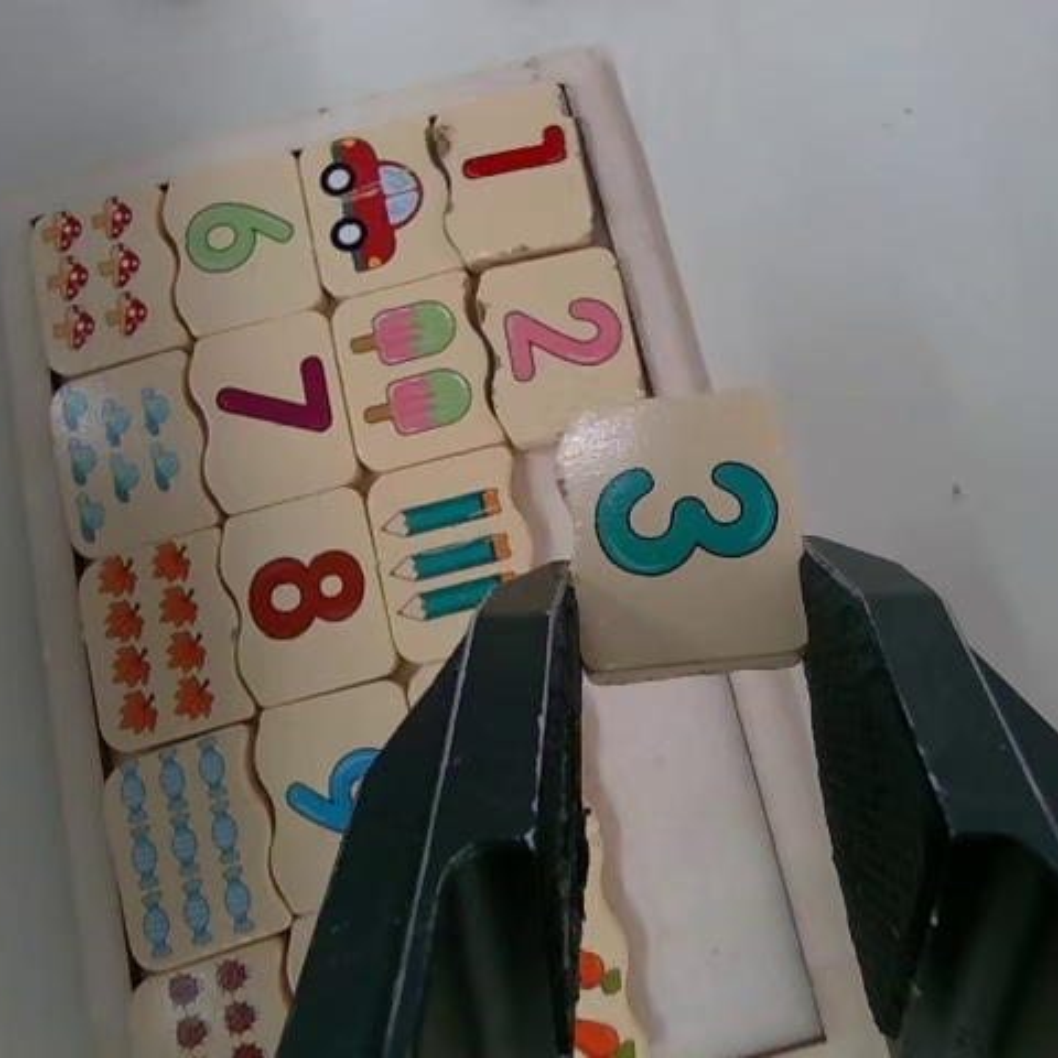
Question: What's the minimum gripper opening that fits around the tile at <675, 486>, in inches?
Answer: approx. 1.0 in

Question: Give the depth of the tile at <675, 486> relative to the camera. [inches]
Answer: approx. 4.1 in

